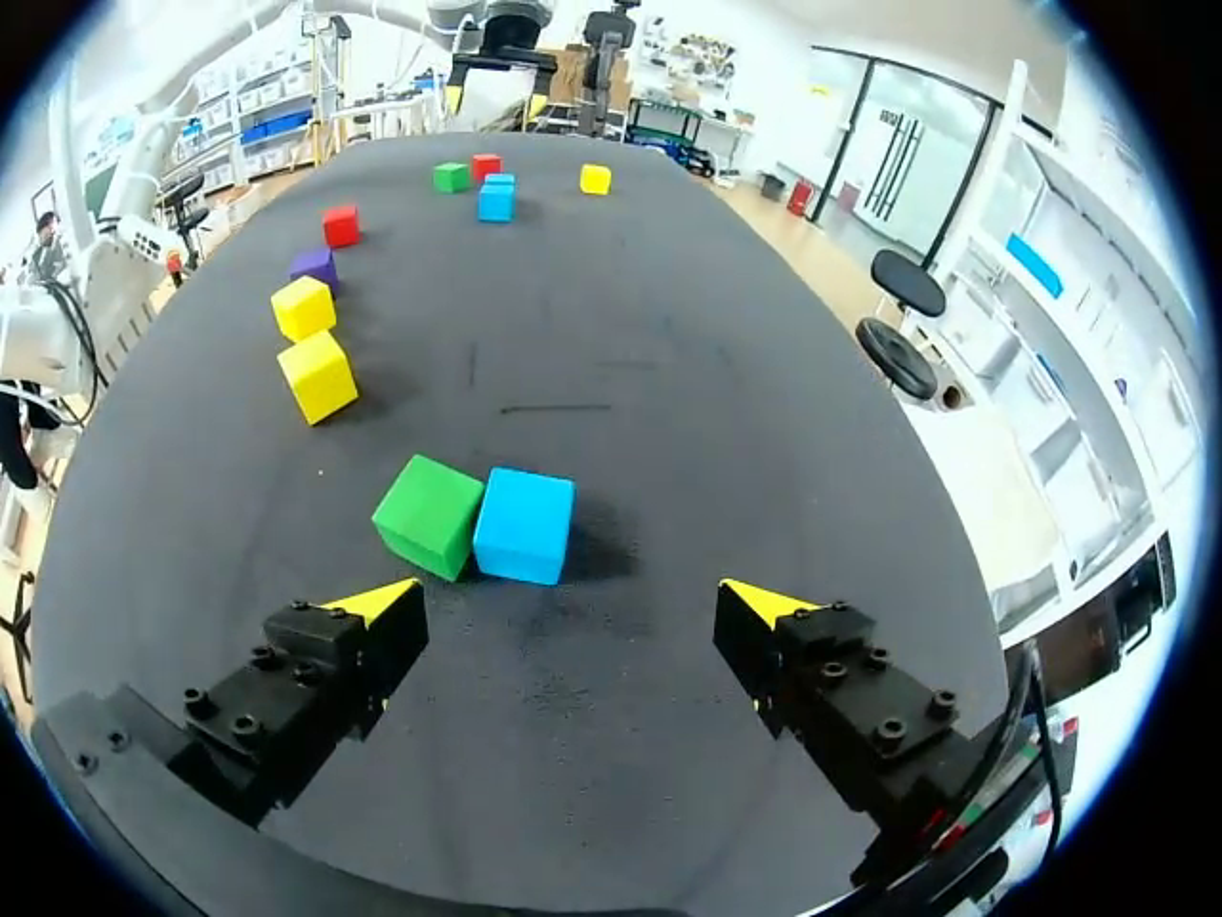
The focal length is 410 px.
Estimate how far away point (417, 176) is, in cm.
41.6
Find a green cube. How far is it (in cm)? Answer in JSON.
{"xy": [430, 518], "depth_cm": 12.5}
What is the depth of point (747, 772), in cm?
10.9
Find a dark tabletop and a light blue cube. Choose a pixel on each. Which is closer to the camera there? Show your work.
Dark tabletop: at (650, 344), depth ≈ 24.9 cm
Light blue cube: at (526, 526), depth ≈ 12.9 cm
Comparison: 12.9 < 24.9
Closer: light blue cube
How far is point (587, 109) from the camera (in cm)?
192.1
